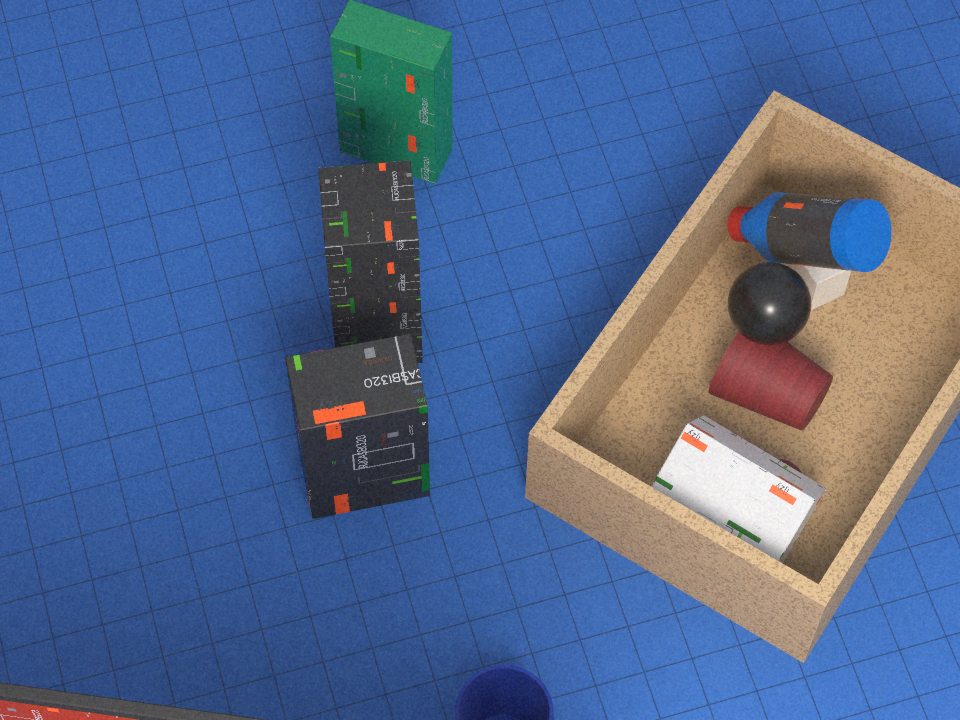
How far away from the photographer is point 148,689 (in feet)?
5.83

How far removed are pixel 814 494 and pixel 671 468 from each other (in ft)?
0.37

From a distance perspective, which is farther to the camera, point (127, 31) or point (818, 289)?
point (127, 31)

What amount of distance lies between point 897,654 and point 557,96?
58.8cm

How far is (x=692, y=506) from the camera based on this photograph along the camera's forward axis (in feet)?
5.79

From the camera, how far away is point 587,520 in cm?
181.8

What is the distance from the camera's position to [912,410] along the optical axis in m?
1.89

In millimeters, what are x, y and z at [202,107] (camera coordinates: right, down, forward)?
(-247, -225, 2031)

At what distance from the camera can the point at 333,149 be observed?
201.1 centimetres

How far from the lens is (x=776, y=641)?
178.9 centimetres

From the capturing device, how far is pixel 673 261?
1831 millimetres

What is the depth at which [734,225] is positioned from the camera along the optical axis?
6.258 feet

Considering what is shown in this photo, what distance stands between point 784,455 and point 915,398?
0.408ft

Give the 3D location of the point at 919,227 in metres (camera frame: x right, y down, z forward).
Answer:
(0.368, -0.111, 1.909)

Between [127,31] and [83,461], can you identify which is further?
[127,31]

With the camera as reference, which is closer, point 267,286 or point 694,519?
point 694,519

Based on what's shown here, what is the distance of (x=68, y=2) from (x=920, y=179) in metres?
0.79
